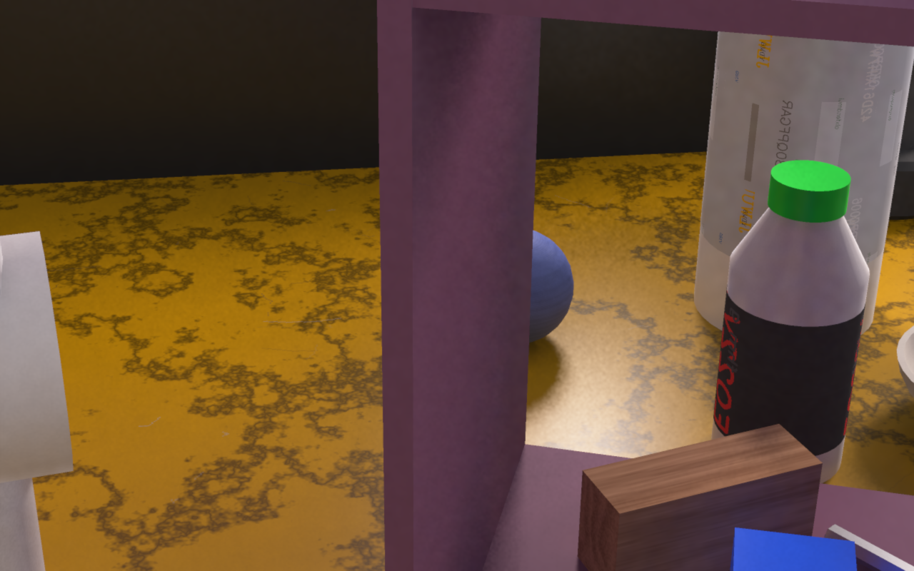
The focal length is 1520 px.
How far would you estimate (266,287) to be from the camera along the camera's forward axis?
76.8 centimetres

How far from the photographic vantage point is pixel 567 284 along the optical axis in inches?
27.54

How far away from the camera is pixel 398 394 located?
1.331 feet

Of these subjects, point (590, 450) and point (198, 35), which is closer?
point (590, 450)

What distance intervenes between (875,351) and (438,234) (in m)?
0.367

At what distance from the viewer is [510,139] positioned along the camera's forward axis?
1.678 feet

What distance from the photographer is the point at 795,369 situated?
591mm

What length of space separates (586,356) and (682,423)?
68 millimetres

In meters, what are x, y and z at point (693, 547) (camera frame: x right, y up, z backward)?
(0.085, -0.094, -0.544)

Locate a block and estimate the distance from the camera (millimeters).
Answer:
[695, 502], 534 millimeters

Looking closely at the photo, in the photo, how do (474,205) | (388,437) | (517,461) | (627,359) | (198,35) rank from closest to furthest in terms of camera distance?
(388,437), (474,205), (517,461), (627,359), (198,35)

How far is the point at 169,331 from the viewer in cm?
72.7

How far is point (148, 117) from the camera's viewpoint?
919 millimetres

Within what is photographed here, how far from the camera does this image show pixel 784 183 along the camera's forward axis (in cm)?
57.6

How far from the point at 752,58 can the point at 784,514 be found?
0.710 feet

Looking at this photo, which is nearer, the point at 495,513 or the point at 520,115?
the point at 520,115

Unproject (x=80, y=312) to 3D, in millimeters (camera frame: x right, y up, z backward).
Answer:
(-184, -13, -743)

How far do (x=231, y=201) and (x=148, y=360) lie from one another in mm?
179
